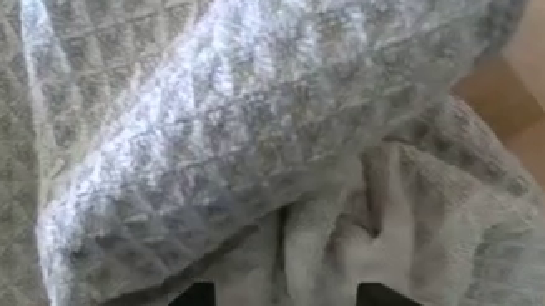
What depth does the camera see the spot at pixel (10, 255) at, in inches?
about 4.7 in
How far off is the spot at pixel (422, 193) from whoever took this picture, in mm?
about 122 mm
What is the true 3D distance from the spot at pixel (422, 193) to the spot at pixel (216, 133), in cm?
about 5.6 cm
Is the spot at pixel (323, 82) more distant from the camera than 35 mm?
yes
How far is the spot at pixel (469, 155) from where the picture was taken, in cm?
about 12.6 cm
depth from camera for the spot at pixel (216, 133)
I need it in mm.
about 89 mm
